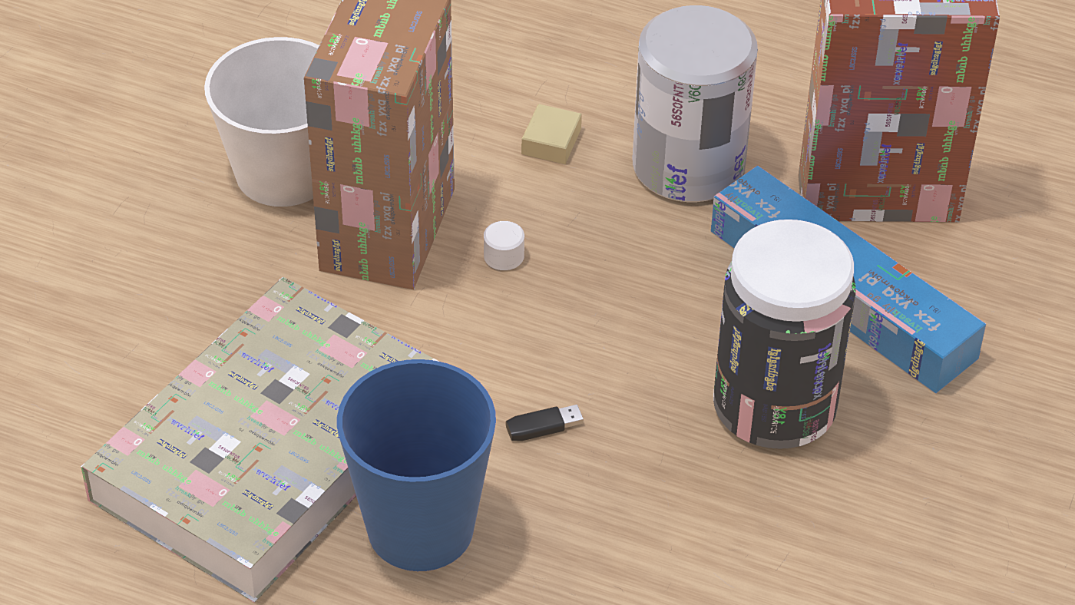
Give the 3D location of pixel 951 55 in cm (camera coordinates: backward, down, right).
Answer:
(-145.9, -14.8, 24.8)

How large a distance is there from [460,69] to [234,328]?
11.77 inches

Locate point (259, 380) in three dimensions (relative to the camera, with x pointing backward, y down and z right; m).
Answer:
(-1.425, 0.046, -0.162)

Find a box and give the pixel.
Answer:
[895,107]

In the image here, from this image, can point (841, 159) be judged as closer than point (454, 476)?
No

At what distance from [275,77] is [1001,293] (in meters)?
0.484

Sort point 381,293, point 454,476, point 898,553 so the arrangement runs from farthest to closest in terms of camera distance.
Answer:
1. point 381,293
2. point 898,553
3. point 454,476

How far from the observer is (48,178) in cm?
158.2

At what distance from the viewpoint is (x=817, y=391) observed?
1.399 meters

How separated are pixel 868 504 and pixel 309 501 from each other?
12.68 inches

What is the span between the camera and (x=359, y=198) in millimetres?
1471

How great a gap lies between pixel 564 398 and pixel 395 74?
219 mm

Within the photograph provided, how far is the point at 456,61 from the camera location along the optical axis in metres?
1.664

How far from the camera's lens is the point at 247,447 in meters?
1.391

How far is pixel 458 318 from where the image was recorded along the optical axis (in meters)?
1.504

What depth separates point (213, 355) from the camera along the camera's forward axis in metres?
1.438

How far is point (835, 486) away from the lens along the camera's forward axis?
141.8 cm

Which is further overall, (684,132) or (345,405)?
(684,132)
